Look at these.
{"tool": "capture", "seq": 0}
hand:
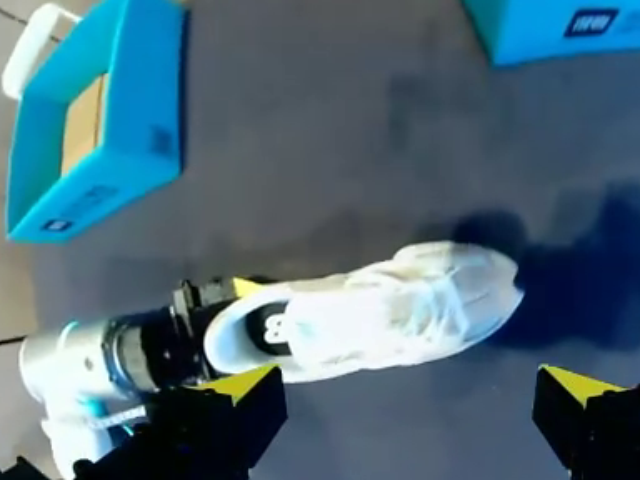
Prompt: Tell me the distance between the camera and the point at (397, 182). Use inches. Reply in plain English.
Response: The distance from the camera to the point at (397, 182) is 13.8 inches.

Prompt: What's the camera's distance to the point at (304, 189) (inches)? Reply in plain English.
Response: The image puts the point at (304, 189) at a depth of 15.2 inches.

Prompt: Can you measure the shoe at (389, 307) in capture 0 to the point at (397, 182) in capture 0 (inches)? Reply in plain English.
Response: The 3D distance between the shoe at (389, 307) in capture 0 and the point at (397, 182) in capture 0 comes to 5.8 inches.

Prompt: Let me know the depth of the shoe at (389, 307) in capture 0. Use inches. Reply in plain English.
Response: The camera sees the shoe at (389, 307) in capture 0 at a depth of 10.2 inches.

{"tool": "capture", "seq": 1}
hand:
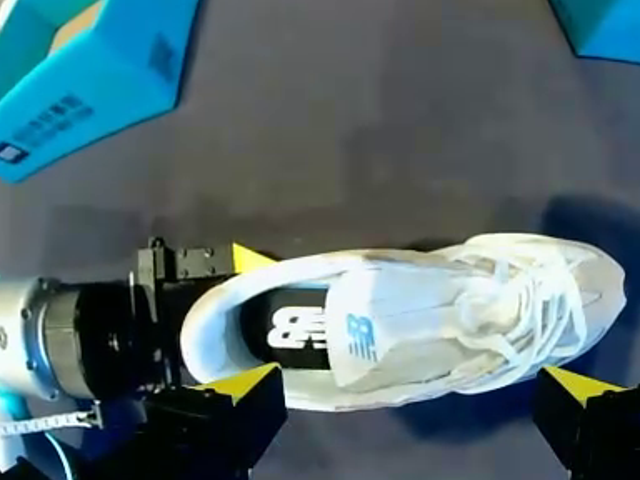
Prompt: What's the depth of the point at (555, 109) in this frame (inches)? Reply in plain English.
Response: The distance between the lens and the point at (555, 109) is 9.6 inches.

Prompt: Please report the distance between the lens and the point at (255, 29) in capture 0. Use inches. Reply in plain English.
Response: The distance from the camera to the point at (255, 29) in capture 0 comes out to 16.8 inches.

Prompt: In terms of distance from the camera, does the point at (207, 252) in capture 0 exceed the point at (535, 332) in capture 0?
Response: yes

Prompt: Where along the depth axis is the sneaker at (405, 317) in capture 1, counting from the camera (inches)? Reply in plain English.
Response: Seen from the camera, the sneaker at (405, 317) in capture 1 lies at a depth of 6.6 inches.

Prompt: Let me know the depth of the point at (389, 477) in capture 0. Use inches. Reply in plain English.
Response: The z-distance from the camera to the point at (389, 477) in capture 0 is 13.5 inches.

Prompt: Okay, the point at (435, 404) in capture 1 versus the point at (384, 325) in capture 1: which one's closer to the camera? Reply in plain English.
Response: Comparing the point at (435, 404) in capture 1 with the point at (384, 325) in capture 1, the nearer to the camera is the point at (384, 325) in capture 1.

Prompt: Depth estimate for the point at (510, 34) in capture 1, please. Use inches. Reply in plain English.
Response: From the look of it, the point at (510, 34) in capture 1 is 10.3 inches from the camera.

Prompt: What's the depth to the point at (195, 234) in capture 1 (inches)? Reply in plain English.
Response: Relative to the camera, the point at (195, 234) in capture 1 sits at a depth of 11.8 inches.

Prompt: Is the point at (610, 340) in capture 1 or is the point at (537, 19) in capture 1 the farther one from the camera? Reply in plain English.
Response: Of the point at (610, 340) in capture 1 and the point at (537, 19) in capture 1, the one with the larger depth is the point at (537, 19) in capture 1.

